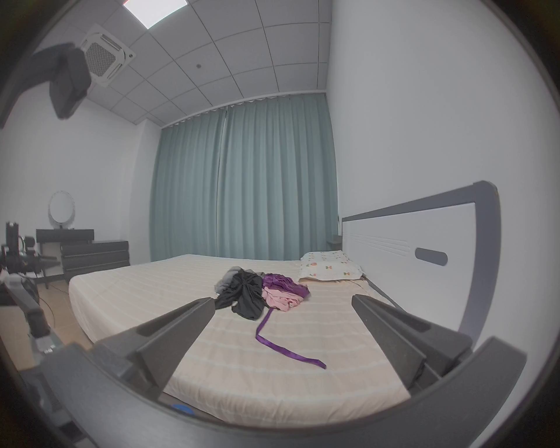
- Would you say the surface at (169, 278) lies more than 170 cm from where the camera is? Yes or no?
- No
